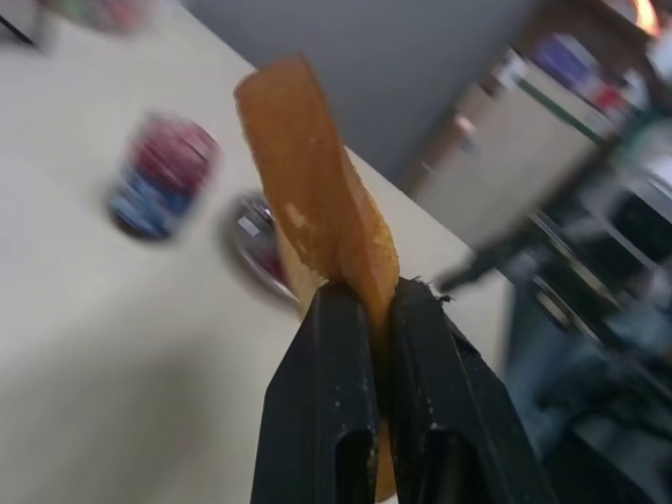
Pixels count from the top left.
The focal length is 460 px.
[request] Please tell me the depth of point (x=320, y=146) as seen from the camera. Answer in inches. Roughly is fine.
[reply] 3
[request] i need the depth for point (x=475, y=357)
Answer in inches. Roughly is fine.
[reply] 3
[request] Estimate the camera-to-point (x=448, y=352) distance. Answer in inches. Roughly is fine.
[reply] 3
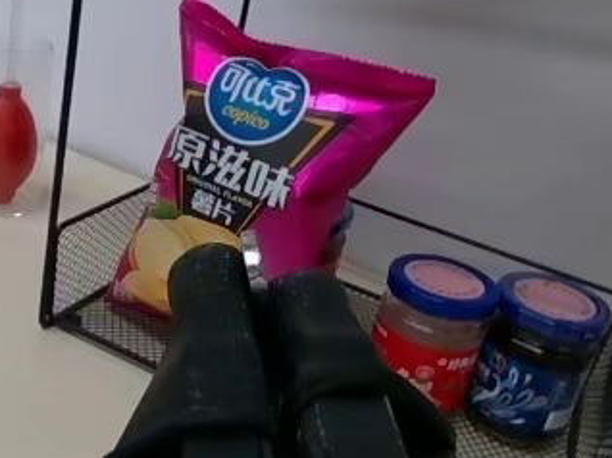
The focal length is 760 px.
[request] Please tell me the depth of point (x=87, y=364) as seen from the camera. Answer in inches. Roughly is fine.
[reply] 16
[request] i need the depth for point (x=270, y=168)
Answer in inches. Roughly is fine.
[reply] 15
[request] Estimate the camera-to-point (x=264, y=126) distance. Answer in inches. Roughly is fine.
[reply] 15
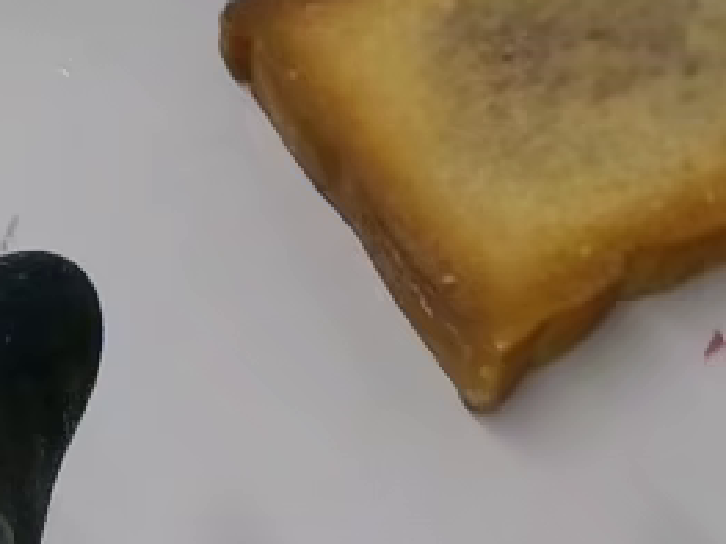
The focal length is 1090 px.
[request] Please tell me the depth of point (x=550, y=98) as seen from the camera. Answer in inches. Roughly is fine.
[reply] 9
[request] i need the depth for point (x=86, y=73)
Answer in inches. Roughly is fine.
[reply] 10
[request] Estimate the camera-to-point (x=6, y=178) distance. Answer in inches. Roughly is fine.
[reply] 10
